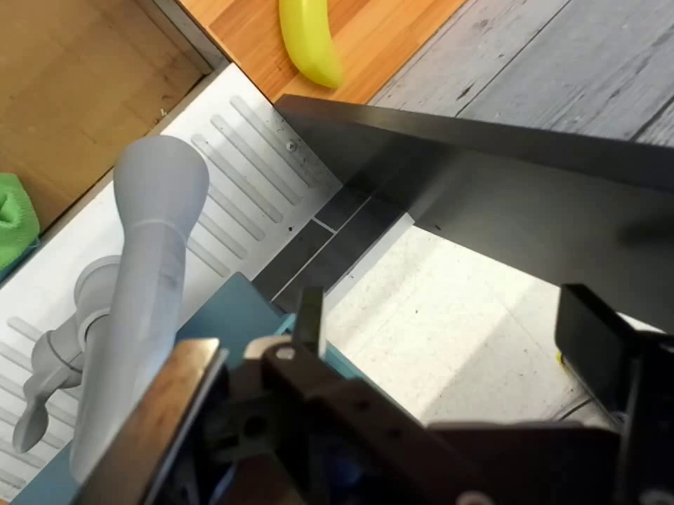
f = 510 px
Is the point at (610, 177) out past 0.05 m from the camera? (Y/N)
Y
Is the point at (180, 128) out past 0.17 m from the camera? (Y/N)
Y
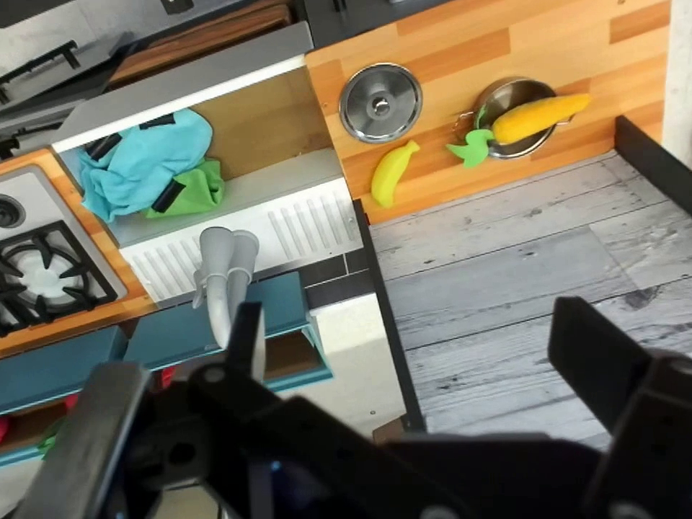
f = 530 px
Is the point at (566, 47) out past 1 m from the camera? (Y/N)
N
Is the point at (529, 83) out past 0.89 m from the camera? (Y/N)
N
